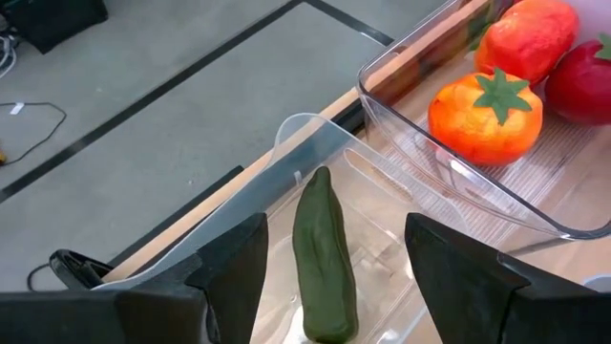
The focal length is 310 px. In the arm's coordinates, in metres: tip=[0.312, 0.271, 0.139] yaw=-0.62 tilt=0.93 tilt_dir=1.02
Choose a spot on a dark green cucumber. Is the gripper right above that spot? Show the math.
Dark green cucumber: at (326, 275)
Where the gripper would land: (340, 294)
Offset right in the image ~ -0.009 m
Offset up in the image ~ 0.012 m
Image right, in the arm's axes = (cos(yaw), sin(yaw)) = (cos(-0.62), sin(-0.62)) = (0.814, -0.581)
Image up, in the arm's axes = (-sin(yaw), cos(yaw)) = (0.581, 0.814)
Move = offset right * image right + offset up * image up = -0.009 * (0.814, -0.581) + 0.012 * (0.581, 0.814) = (0.000, 0.015) m
Goal = tip + move = (0.312, 0.271) + (0.000, 0.015) = (0.312, 0.286) m
Distance to move = sqrt(0.000**2 + 0.015**2) = 0.015 m
Lined up (within 0.02 m)? 0.015 < 0.02, so yes
